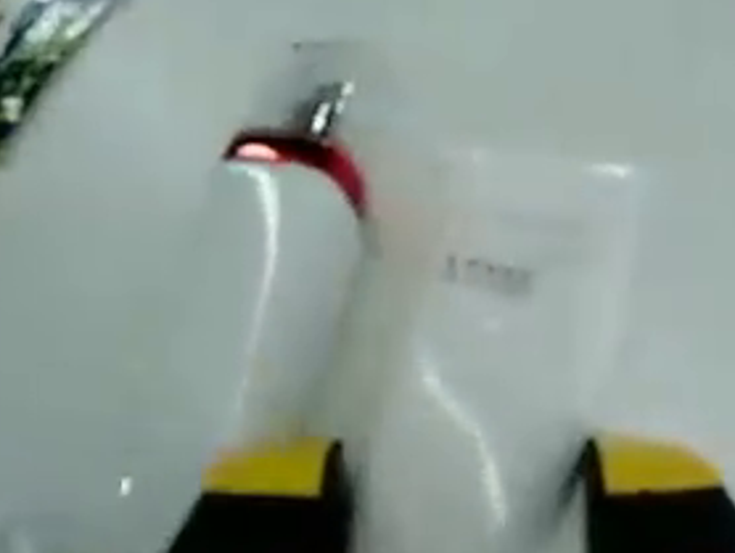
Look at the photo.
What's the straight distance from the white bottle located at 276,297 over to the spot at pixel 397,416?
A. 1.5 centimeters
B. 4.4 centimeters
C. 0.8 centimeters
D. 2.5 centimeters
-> B
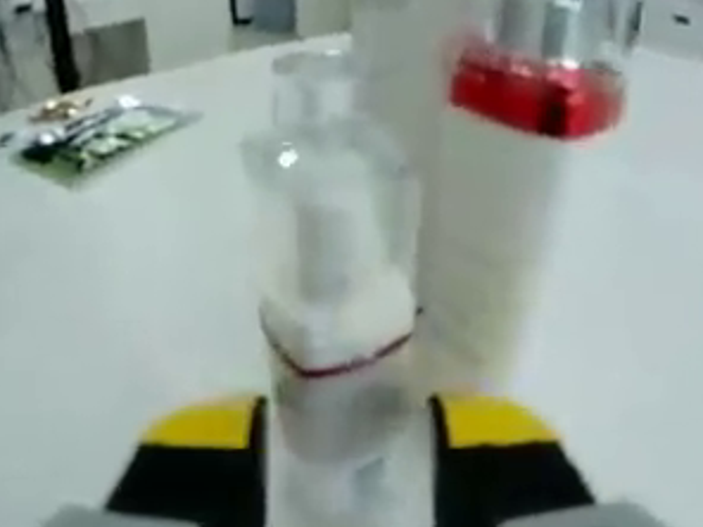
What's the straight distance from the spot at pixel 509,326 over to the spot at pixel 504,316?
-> 0.4 centimeters
